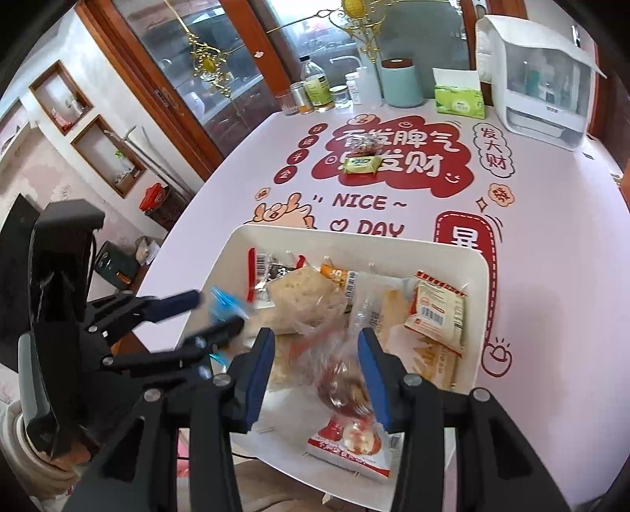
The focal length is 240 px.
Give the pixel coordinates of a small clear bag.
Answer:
(362, 149)

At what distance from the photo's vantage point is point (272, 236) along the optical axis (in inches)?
12.31

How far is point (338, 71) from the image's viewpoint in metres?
0.55

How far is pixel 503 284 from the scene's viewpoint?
0.777 ft

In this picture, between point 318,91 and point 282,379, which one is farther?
point 318,91

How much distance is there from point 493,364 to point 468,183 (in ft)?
0.94

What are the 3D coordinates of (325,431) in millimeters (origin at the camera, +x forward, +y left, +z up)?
(204, -9, -162)

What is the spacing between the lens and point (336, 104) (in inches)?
23.75

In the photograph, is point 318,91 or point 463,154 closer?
point 463,154

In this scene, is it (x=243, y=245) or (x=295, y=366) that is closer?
(x=295, y=366)

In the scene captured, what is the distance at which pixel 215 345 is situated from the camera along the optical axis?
0.14m

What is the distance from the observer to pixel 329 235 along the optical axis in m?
0.27

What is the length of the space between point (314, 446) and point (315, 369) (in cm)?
8.9

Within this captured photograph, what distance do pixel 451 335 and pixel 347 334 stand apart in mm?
99

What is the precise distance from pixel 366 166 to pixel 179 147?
1.26 m

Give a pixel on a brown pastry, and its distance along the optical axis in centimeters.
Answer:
(342,378), 19.0 centimeters

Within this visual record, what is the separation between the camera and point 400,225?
333mm

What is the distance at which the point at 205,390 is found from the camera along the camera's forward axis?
69 mm

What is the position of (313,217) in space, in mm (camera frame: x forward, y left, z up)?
(398, 4, 89)
